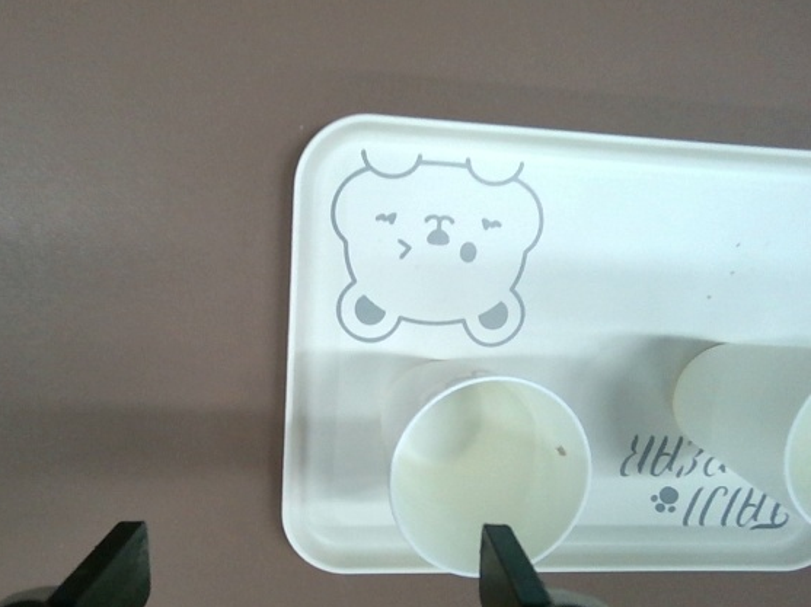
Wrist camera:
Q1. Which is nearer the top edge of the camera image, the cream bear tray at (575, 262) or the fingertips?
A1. The cream bear tray at (575, 262).

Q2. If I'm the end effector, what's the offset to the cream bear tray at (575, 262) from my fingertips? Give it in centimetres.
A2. 12.2 cm right, 9.1 cm up, 12.4 cm forward.

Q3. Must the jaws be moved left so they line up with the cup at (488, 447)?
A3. Nope.

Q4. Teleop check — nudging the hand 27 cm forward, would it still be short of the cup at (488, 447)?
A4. Nope.

